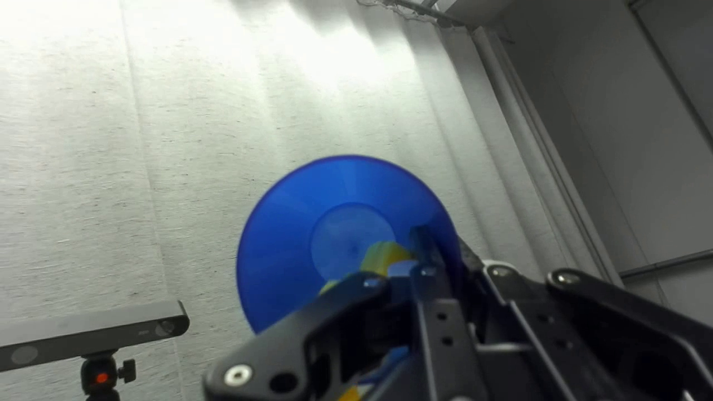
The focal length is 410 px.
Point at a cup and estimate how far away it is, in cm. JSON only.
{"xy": [295, 223], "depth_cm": 17.1}
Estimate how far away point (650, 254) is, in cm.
273.9
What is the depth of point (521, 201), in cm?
213.3
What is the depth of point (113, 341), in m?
0.49
